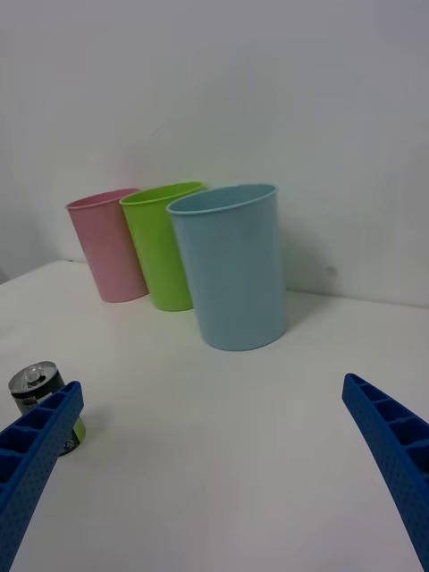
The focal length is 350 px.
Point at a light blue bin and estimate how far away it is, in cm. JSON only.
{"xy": [230, 265], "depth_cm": 47.6}
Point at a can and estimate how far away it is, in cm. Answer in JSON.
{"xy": [36, 382], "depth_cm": 38.4}
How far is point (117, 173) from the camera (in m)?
0.842
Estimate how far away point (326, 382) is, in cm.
44.3
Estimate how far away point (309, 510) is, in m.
0.303
